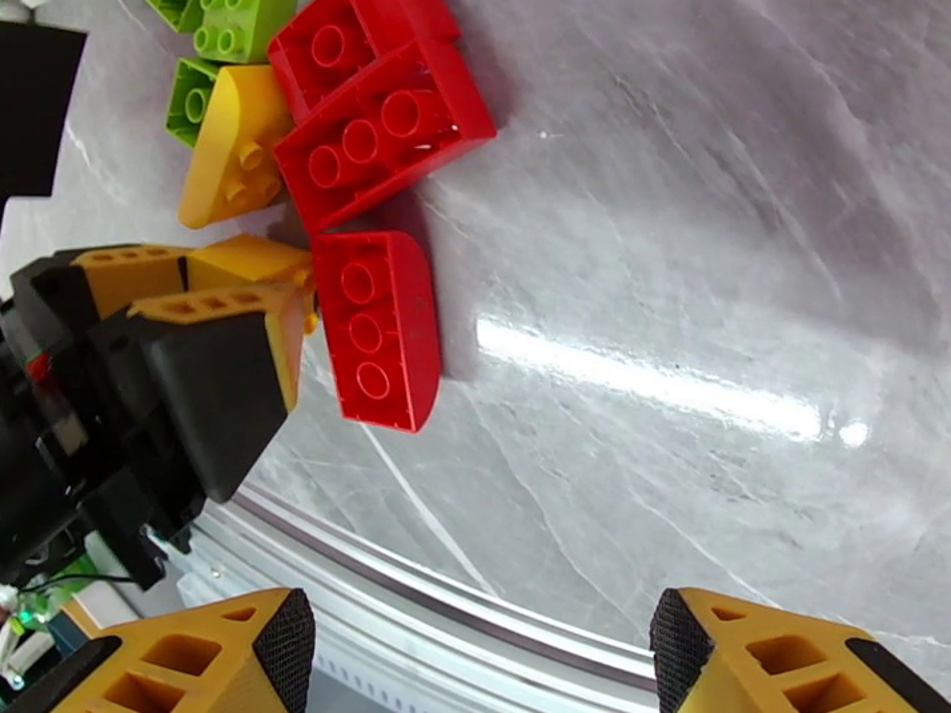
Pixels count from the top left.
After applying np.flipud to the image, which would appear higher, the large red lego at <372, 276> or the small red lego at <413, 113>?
The large red lego.
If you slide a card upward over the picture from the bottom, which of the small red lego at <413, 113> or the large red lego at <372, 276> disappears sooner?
The large red lego.
